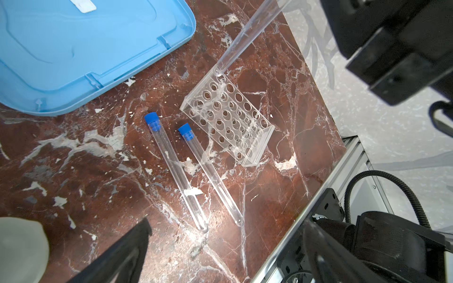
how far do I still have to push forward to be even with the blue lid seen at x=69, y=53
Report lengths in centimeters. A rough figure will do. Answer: 14 centimeters
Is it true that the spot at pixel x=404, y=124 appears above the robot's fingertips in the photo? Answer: Yes
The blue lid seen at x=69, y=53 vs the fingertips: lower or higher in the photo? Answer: Higher
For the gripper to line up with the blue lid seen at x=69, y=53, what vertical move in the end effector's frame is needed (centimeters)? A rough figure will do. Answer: Up: 9 centimeters
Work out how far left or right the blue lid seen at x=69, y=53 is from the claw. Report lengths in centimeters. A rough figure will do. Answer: Left: 17 centimeters
